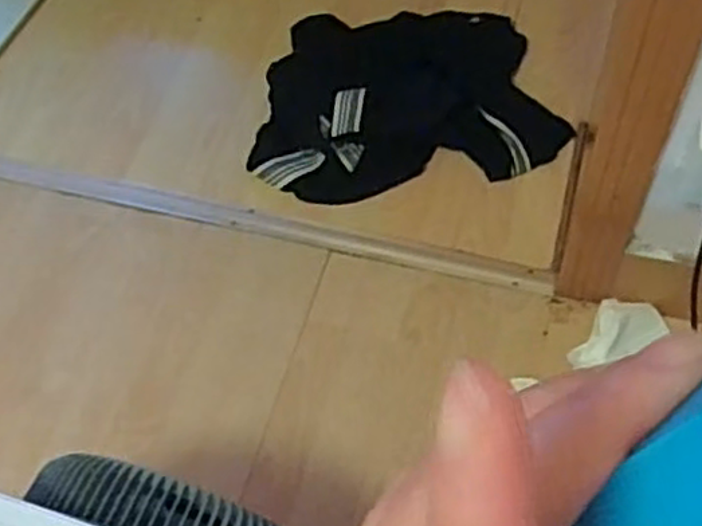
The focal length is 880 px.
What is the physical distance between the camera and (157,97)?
1337 millimetres

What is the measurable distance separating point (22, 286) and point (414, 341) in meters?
0.534

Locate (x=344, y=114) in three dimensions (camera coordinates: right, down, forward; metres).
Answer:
(-0.008, -0.200, 1.195)

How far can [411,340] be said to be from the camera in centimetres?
111.1

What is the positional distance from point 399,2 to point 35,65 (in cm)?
57.4

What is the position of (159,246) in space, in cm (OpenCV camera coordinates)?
(-26.2, -2.2, 121.9)

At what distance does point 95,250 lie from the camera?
122.2cm

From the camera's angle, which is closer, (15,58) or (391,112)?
(391,112)

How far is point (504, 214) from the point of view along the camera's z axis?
1.201 m

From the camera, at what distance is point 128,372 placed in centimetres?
113.7

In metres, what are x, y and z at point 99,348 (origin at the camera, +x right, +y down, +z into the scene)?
(-0.326, 0.112, 1.159)

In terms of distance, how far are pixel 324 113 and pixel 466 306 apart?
0.335 meters

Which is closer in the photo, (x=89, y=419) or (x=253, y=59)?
(x=89, y=419)

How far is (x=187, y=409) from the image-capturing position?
3.608 feet

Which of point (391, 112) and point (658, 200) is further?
point (391, 112)

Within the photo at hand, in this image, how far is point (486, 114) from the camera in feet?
4.063

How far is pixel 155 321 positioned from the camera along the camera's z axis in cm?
116.9

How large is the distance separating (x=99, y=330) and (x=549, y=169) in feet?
2.124

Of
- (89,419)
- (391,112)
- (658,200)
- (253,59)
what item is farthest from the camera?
(253,59)

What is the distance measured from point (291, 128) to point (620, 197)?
0.506m

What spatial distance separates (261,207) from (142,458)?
0.375 m

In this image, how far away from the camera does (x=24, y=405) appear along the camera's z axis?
112.8 cm

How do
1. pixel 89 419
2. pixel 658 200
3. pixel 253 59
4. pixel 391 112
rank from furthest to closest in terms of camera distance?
pixel 253 59 > pixel 391 112 > pixel 89 419 > pixel 658 200
